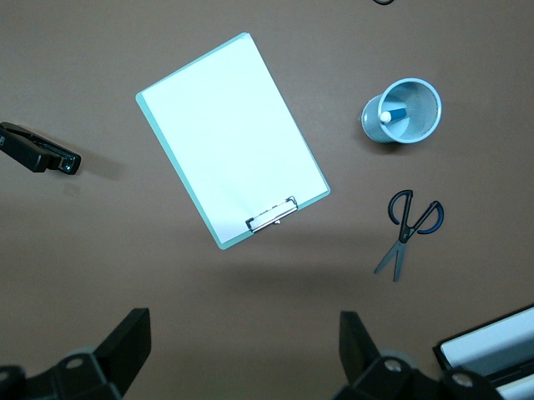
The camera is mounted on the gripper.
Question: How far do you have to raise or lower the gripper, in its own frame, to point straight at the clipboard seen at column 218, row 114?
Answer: 0.162 metres up.

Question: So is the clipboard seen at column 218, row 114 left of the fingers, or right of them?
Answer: Left.

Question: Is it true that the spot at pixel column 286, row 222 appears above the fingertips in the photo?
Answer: Yes.

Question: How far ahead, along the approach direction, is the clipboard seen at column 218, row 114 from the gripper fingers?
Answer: 0.412 metres.

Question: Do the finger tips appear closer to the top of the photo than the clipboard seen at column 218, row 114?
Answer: No.

